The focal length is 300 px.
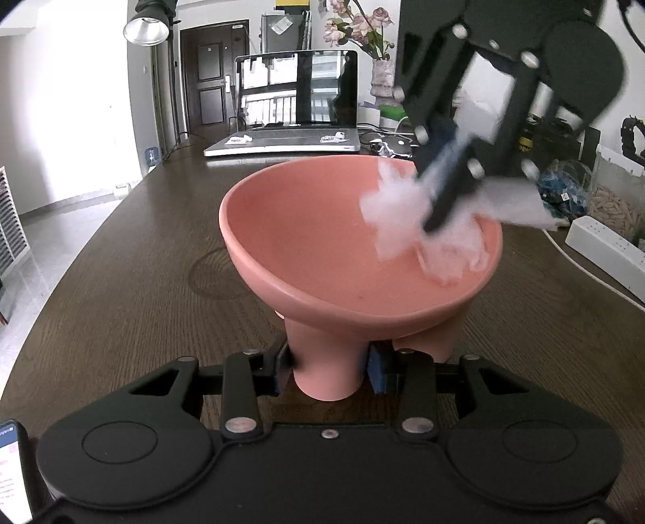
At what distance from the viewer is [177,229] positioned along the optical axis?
0.27 m

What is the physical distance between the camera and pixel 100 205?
2499mm

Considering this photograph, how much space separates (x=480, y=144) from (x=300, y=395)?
0.13 m

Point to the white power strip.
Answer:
(605, 246)

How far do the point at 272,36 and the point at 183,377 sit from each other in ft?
12.94

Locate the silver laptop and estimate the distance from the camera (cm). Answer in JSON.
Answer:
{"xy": [290, 121], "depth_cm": 66.9}

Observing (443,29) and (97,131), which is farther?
(97,131)

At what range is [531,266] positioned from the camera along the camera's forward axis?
0.22 metres

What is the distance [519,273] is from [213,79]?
474.5cm

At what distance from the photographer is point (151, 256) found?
23.3 cm

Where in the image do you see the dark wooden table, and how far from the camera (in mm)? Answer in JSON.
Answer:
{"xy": [121, 262], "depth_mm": 223}

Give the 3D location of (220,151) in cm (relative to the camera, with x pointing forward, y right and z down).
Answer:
(51.4, -21.0, -21.9)

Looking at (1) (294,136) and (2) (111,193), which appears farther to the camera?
(2) (111,193)

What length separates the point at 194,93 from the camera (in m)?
3.59

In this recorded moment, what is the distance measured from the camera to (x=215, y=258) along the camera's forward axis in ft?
0.76

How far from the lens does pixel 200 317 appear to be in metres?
0.18

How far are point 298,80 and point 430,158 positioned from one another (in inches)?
26.10

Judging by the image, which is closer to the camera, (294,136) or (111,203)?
(294,136)

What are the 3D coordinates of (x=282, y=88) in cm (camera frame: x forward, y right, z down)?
(62.8, -11.7, -43.3)

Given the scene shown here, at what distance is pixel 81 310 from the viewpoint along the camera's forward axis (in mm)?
169
